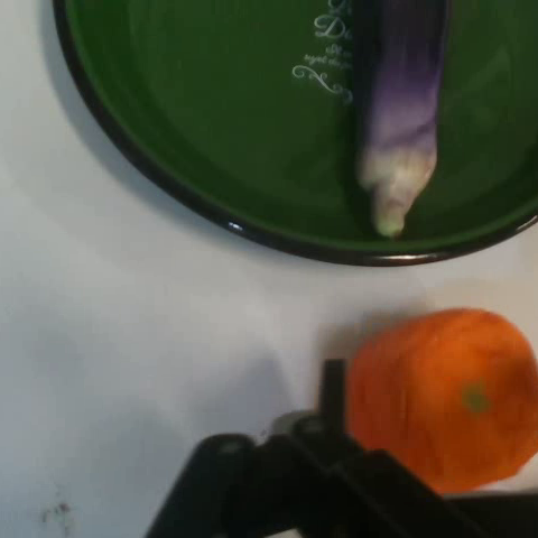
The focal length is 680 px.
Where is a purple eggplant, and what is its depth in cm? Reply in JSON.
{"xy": [399, 34], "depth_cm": 25.5}
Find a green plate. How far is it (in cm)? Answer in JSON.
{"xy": [222, 95], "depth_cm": 26.6}
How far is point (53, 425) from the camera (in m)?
0.220
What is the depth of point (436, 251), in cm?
23.2
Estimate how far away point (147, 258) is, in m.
0.243
